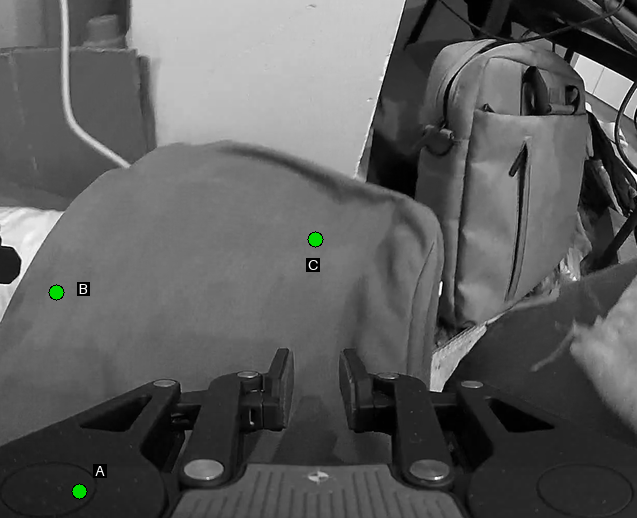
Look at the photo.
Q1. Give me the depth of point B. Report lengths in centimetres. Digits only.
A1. 20.3

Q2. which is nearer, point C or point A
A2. point A

